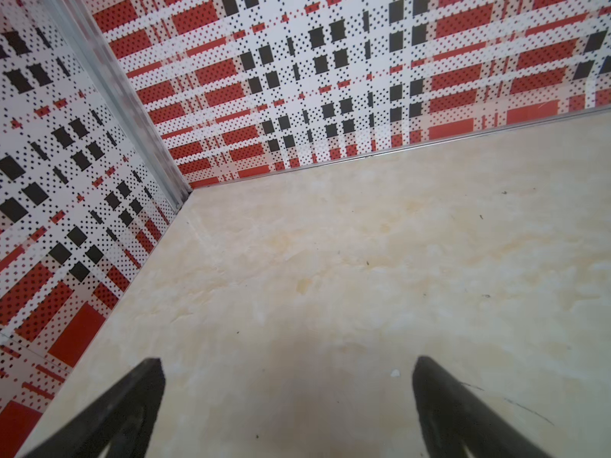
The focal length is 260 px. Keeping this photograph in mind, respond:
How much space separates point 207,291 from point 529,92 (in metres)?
0.546

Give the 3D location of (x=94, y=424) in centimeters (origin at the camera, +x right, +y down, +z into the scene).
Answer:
(-5.2, 4.5, 6.0)

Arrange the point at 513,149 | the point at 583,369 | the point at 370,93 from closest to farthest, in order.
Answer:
the point at 583,369, the point at 513,149, the point at 370,93

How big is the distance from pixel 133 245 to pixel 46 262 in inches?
5.08

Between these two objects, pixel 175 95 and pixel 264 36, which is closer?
pixel 264 36

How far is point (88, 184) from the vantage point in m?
0.359

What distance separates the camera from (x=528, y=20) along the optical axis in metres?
0.365

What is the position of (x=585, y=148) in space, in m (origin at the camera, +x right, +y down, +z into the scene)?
(0.327, -0.089, 0.327)

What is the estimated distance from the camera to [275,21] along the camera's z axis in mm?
365

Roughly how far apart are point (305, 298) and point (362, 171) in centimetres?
22.3

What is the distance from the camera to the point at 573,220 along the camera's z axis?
0.260 metres

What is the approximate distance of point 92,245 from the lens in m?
0.356

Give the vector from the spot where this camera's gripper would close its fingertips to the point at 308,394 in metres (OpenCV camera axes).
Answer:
(0.009, 0.068, 0.104)

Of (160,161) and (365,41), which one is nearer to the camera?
(365,41)

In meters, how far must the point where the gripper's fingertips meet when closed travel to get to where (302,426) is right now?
0.122

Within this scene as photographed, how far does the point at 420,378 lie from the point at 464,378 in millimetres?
126

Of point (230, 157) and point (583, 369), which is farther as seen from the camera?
point (230, 157)

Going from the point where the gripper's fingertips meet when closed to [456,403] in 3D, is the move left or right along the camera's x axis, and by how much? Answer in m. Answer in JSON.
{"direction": "right", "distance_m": 0.049}

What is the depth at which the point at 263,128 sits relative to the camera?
465mm

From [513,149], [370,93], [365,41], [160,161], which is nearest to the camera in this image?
[513,149]

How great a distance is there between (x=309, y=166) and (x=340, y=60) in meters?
0.159

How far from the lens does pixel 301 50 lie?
0.389 metres

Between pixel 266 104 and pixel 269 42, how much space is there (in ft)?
0.278

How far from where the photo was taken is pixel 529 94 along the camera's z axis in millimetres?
423

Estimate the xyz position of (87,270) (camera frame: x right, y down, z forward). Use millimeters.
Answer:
(-311, 56, 345)

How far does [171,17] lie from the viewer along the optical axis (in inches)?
14.23

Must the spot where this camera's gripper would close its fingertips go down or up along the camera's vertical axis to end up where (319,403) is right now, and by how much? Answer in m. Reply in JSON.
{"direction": "down", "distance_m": 0.071}
